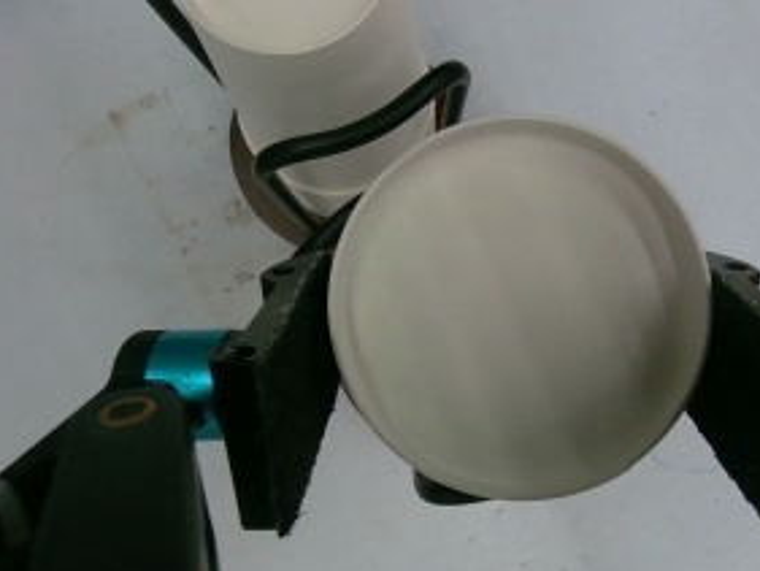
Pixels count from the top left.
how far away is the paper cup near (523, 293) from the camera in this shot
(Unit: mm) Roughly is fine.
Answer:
95 mm
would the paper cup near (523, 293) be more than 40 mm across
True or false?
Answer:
True
